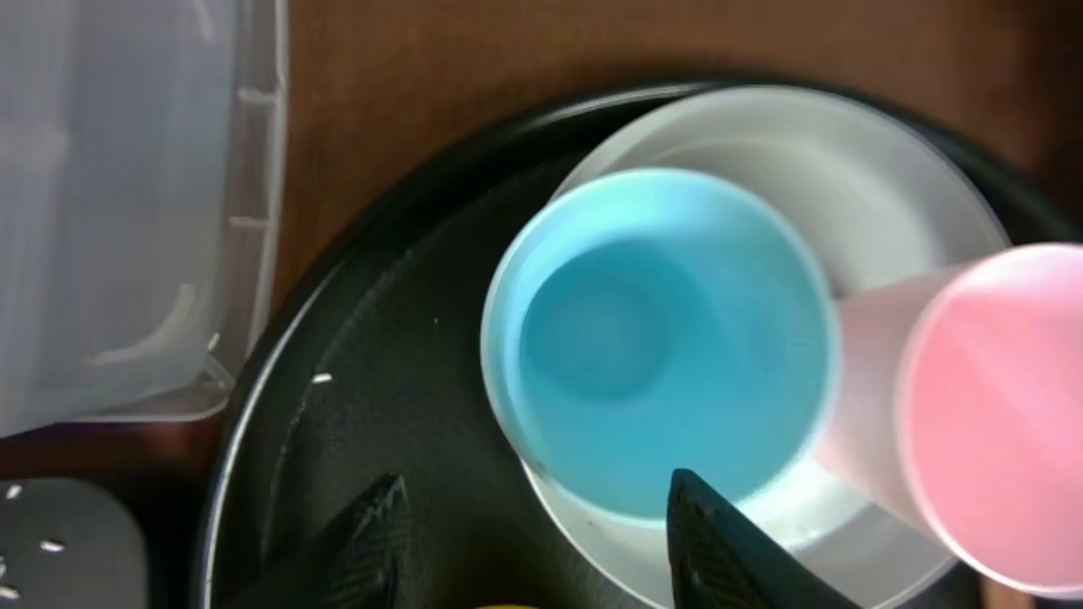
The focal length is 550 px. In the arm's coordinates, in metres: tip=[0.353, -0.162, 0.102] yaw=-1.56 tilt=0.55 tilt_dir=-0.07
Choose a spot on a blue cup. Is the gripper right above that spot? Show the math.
Blue cup: at (660, 332)
Spot straight below the gripper: (523, 424)
Gap right in the picture ≈ 0.048 m
Gap up in the picture ≈ 0.034 m
Picture right, in the arm's axes = (cos(yaw), sin(yaw)) = (cos(-1.56), sin(-1.56)) = (0.011, -1.000)
Picture up, in the arm's axes = (-sin(yaw), cos(yaw)) = (1.000, 0.011)
Move = gap right · picture right + gap up · picture up = 0.048 · (0.011, -1.000) + 0.034 · (1.000, 0.011) = (0.035, -0.048) m
New position = tip + move = (0.353, -0.162) + (0.035, -0.048) = (0.388, -0.210) m
Distance to move = √(0.035² + (-0.048)²) = 0.059 m
Lined up (within 0.02 m)? 0.059 ≥ 0.02, so no
